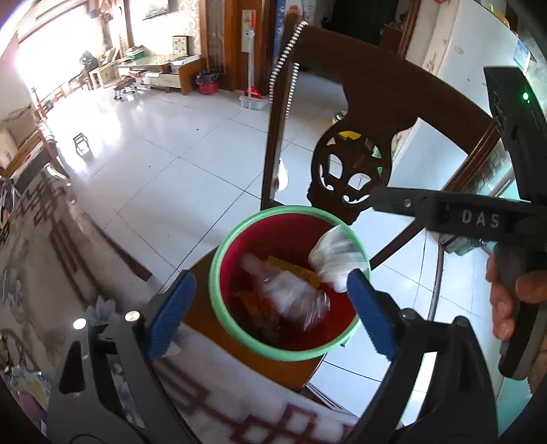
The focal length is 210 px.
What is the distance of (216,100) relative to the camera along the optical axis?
73.96 inches

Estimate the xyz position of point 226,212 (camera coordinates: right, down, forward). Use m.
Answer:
(-0.253, -0.007, 1.147)

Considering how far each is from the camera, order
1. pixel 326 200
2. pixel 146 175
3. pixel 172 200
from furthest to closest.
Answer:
pixel 146 175, pixel 172 200, pixel 326 200

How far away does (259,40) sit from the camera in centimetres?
139.4

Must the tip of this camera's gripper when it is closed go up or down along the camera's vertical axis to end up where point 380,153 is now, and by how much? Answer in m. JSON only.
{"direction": "up", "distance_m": 0.146}

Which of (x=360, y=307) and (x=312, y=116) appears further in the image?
(x=312, y=116)

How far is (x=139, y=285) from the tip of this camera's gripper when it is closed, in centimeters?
18.4

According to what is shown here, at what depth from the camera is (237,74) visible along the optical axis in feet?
6.155

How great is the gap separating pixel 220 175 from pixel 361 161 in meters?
1.073

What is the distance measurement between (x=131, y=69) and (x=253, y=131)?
2.521 meters

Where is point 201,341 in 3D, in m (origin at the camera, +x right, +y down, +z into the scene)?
(-0.074, 0.135, 0.183)

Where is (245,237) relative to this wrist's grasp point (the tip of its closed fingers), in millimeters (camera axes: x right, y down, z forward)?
(-45, 5, 221)

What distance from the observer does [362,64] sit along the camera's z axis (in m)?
0.257

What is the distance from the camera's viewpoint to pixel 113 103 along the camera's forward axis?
2.032 metres

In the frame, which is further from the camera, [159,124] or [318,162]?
[159,124]

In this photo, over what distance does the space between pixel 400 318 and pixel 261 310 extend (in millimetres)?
400

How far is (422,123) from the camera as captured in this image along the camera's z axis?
924mm

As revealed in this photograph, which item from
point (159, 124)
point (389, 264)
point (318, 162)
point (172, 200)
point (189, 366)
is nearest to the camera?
point (189, 366)

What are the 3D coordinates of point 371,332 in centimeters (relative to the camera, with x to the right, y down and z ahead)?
(4.6, 5.4, 7.7)

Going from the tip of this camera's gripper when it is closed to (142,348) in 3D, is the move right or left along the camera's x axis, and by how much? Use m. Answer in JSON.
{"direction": "left", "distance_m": 0.047}

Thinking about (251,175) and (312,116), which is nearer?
(251,175)

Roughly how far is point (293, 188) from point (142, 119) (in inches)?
68.64

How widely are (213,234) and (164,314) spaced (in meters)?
1.028

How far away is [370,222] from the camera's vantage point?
1.192 meters

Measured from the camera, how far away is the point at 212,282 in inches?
10.57

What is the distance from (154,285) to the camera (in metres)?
0.880

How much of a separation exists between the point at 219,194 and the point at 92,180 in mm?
1165
